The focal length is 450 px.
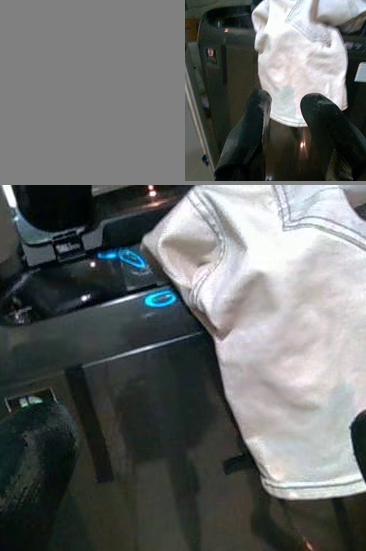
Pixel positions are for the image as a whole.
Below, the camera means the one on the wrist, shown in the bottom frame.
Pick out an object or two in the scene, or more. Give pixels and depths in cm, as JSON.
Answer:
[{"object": "washing machine", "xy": [105, 390], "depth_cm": 43.5}]

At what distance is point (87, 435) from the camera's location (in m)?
0.447

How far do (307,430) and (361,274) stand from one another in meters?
0.140

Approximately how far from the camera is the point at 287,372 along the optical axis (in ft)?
1.239

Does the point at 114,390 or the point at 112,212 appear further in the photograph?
the point at 112,212

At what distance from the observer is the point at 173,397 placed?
443 millimetres

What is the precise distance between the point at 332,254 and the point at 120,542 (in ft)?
1.196

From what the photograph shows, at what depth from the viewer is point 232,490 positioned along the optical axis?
1.584 ft

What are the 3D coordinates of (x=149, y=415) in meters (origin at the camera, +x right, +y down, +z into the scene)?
(-0.033, 0.048, 0.446)

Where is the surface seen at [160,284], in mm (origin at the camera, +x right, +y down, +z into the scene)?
(-21, -78, 424)

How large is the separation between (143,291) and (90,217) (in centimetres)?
39.2

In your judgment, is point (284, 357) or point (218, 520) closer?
point (284, 357)

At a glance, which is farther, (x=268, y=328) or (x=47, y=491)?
(x=268, y=328)

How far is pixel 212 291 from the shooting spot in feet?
1.209

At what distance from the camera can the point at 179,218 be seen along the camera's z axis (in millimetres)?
381

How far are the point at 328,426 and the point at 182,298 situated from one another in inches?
6.84

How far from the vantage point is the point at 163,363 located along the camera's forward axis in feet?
1.419

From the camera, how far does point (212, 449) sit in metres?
0.464
